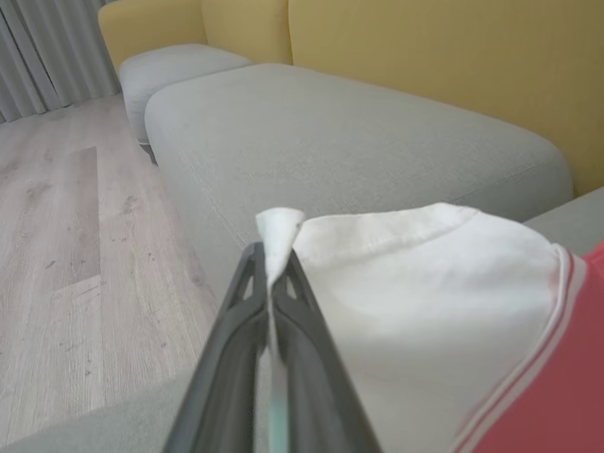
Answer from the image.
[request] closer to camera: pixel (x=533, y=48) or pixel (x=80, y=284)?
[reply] pixel (x=533, y=48)
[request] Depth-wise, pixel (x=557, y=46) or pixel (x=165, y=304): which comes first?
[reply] pixel (x=557, y=46)
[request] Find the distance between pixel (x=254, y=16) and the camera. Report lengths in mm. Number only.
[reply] 1488
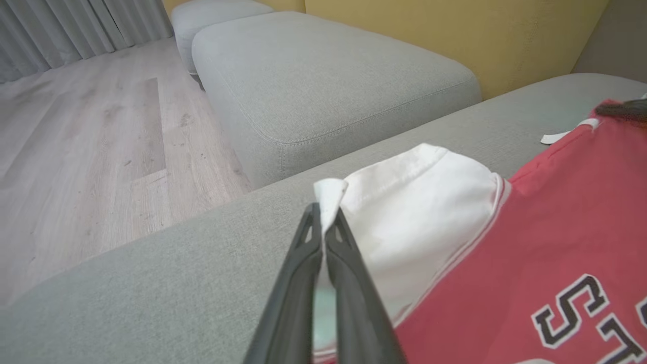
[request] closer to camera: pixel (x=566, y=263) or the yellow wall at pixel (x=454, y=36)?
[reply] pixel (x=566, y=263)
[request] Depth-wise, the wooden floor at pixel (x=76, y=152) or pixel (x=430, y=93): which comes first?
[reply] pixel (x=430, y=93)
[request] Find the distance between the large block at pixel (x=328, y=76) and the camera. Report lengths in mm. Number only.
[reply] 527
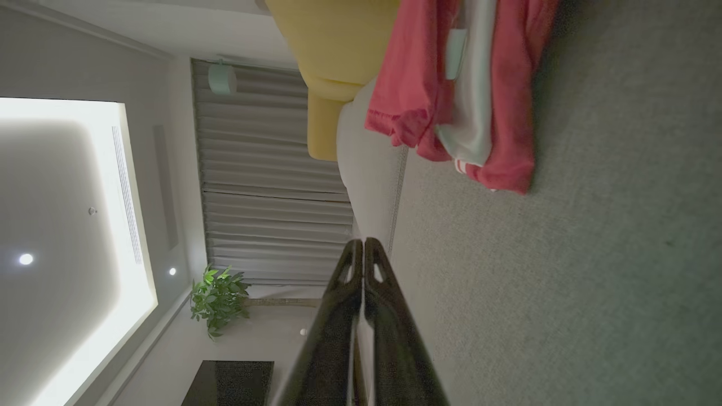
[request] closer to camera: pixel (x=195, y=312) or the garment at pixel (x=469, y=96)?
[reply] garment at pixel (x=469, y=96)
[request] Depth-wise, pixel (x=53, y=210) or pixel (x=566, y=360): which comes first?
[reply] pixel (x=566, y=360)
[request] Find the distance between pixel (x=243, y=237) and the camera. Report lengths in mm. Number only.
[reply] 3936
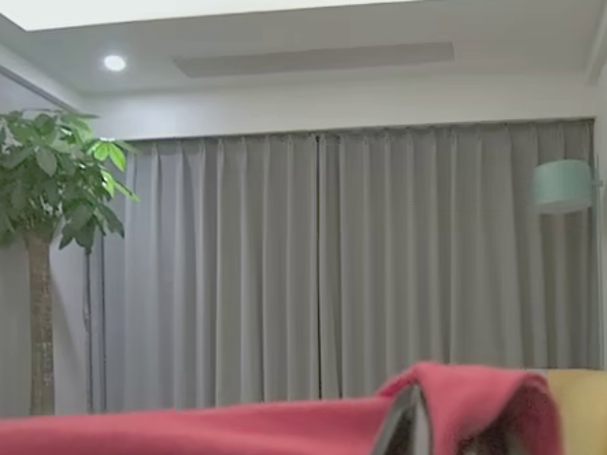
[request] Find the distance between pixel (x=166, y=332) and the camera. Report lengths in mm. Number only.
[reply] 4112
